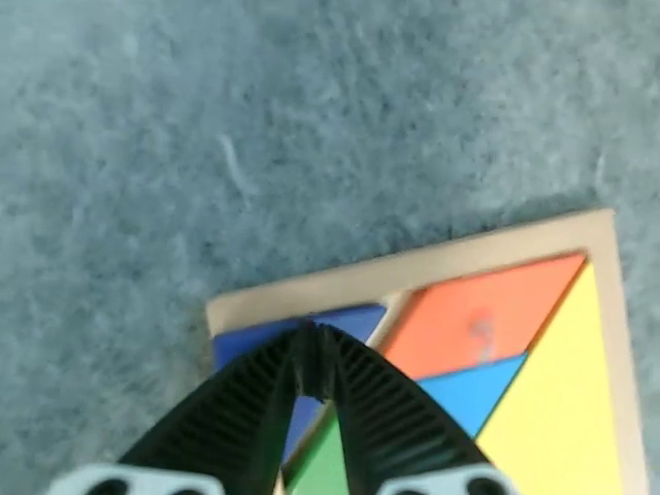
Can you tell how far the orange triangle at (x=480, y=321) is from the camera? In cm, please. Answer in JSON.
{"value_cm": 13.5}
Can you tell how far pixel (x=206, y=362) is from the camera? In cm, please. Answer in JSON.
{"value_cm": 13.4}
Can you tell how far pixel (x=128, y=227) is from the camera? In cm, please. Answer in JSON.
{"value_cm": 12.5}
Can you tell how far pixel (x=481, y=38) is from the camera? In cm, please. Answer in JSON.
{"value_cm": 13.5}
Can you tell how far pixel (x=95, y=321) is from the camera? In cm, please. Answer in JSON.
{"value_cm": 12.7}
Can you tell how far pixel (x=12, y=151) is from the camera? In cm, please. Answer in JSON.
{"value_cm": 11.9}
